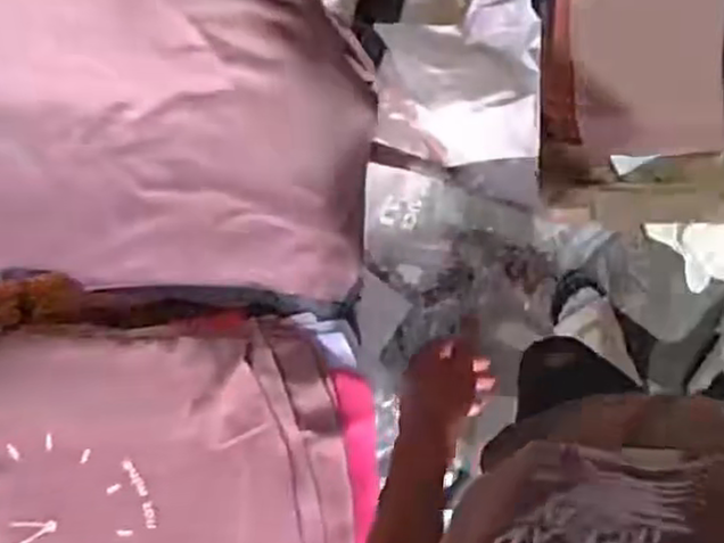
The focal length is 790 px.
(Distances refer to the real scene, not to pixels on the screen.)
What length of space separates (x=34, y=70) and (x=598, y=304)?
96.2 cm

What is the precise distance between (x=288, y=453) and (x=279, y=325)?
116 millimetres

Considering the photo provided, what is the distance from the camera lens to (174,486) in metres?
0.763

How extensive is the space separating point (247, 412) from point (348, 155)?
0.254 m

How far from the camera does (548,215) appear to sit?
4.581 feet

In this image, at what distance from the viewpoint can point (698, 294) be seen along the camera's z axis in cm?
133.9

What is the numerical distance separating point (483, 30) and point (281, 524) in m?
0.922

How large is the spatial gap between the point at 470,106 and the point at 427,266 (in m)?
0.322

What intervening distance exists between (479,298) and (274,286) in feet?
2.629

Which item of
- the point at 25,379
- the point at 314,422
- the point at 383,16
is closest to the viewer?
the point at 314,422

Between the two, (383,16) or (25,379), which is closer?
(25,379)

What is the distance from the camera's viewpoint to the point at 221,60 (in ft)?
2.456

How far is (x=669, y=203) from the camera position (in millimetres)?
1349

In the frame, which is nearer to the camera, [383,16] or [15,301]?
[15,301]

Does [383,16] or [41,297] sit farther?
[383,16]

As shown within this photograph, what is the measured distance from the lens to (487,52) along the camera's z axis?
135.1cm

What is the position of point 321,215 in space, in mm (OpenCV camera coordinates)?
(-34, -50, 741)

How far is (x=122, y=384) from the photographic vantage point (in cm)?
76.7

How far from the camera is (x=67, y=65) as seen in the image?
0.771 m

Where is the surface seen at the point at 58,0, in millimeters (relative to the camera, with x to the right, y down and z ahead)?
(-258, -234, 749)

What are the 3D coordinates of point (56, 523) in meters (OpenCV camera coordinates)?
(-0.283, 0.239, 0.788)

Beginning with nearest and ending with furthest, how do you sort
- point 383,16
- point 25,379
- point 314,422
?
point 314,422 → point 25,379 → point 383,16

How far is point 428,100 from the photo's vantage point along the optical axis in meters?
1.305
